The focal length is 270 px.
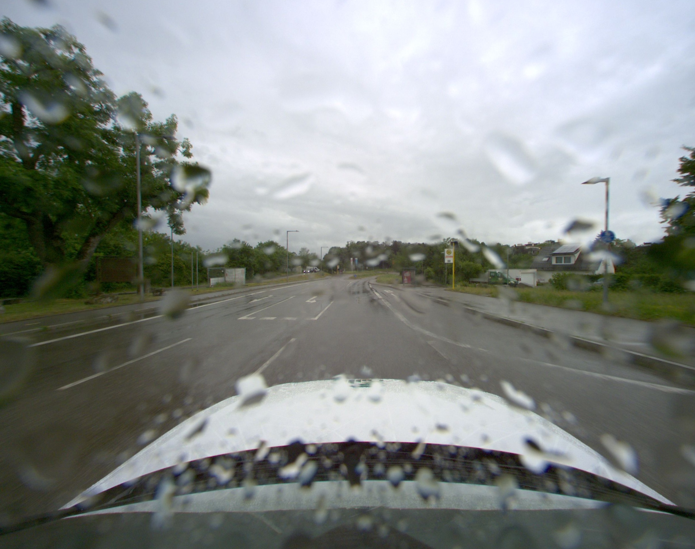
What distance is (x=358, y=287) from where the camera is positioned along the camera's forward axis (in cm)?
7030

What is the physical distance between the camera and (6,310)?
9.63m

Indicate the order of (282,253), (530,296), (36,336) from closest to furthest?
1. (36,336)
2. (530,296)
3. (282,253)

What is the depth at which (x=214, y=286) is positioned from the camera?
76.2 feet

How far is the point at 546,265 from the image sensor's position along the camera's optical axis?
46.7 metres

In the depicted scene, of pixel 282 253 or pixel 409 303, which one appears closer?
pixel 409 303

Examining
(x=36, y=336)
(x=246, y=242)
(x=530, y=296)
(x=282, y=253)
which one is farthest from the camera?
(x=282, y=253)

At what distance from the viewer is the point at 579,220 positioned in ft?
30.2

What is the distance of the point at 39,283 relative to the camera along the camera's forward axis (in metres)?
23.5

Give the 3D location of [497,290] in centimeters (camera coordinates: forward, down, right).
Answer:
(1609, 96, 904)

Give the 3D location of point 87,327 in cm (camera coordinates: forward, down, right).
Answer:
(786, 144, -718)

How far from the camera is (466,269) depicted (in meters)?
38.6

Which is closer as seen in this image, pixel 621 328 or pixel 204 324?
pixel 621 328

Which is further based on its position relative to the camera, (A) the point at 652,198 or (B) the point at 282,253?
(B) the point at 282,253

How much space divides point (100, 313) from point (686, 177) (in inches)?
1031

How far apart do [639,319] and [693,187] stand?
12.8m

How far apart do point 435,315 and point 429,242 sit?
5177cm

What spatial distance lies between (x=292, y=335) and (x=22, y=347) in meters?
5.30

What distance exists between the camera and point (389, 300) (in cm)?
1506

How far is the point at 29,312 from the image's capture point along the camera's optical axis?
9295 millimetres

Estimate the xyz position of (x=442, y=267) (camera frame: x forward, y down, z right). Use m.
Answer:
(40.14, -1.00, 14.28)

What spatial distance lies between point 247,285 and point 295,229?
19491mm

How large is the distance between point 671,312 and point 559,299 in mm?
3827
